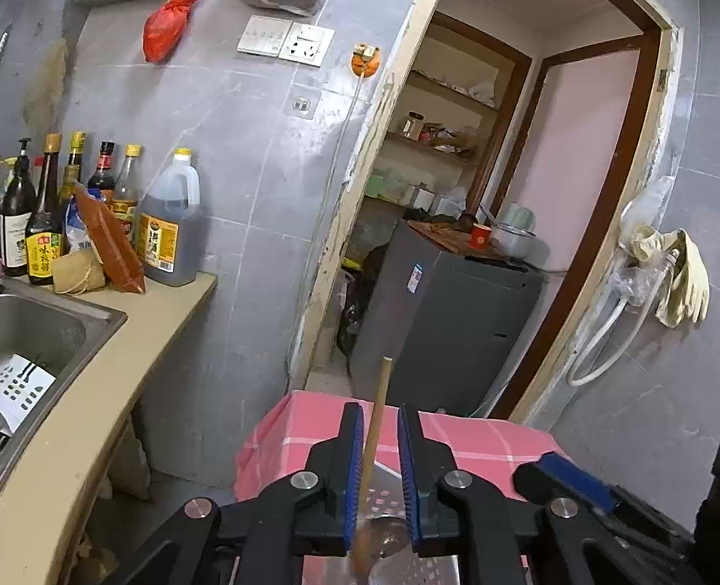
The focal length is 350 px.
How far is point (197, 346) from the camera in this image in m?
0.749

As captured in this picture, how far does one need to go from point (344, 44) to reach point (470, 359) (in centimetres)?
115.8

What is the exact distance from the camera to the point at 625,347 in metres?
0.729

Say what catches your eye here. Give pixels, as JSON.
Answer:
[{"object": "wooden chopstick", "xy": [377, 429]}]

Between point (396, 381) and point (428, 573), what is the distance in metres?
1.146

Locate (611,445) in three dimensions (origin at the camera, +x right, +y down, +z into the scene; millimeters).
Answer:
(695, 408, 699)

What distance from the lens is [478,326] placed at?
1.237 m

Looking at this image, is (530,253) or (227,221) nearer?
(227,221)

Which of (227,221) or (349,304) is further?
(349,304)

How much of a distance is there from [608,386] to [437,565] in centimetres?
92.2

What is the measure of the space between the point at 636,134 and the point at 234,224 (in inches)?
42.97

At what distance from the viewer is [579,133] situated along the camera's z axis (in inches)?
45.93

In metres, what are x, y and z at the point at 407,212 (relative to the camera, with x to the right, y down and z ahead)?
(0.256, -0.447, 1.872)

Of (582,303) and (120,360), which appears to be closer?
(120,360)

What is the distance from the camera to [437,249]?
44.01 inches

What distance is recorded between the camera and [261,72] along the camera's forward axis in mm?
547

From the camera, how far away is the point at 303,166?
63.2cm

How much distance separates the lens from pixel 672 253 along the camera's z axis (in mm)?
588
